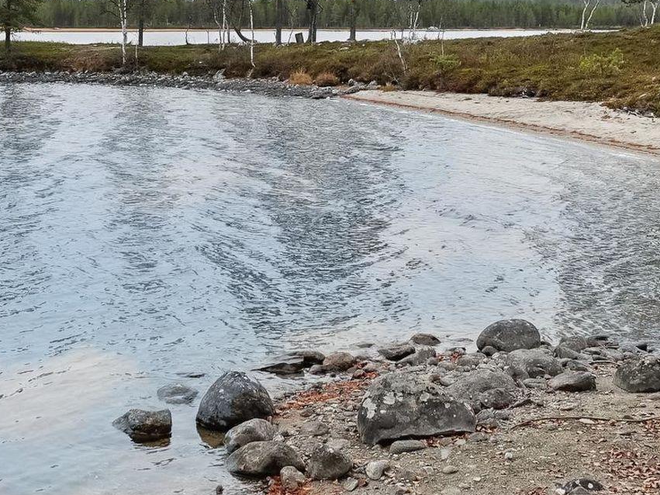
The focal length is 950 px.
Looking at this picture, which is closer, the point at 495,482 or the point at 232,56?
the point at 495,482

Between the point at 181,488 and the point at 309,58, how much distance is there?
202ft

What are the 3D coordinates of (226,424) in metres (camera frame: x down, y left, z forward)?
(2.00, 1.21, 11.26)

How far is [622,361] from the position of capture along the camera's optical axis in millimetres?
12765

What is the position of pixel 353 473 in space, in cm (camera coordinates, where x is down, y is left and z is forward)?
(217, -21, 964)

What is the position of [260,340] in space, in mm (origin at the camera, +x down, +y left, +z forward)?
(1375, 1078, 14759)

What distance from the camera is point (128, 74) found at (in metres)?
73.4

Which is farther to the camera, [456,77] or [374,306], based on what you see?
[456,77]

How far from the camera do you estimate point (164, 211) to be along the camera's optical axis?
81.5ft

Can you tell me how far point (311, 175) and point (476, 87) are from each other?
83.5 feet

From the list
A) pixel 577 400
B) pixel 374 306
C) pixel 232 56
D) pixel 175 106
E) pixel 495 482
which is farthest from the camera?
pixel 232 56

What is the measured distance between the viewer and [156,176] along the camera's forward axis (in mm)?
30034

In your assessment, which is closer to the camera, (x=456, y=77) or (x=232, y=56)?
(x=456, y=77)

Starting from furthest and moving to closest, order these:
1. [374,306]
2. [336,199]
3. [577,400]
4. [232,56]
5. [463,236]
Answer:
1. [232,56]
2. [336,199]
3. [463,236]
4. [374,306]
5. [577,400]

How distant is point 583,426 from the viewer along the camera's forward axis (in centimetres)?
1027

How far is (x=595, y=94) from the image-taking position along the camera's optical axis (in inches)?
1751

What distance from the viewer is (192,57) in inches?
3023

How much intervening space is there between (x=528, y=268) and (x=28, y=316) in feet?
30.9

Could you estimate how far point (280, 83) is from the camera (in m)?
64.7

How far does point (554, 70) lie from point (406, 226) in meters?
31.2

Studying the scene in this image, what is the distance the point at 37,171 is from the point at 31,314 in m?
16.1

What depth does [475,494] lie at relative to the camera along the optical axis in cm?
876

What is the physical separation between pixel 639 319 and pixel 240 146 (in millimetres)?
23634
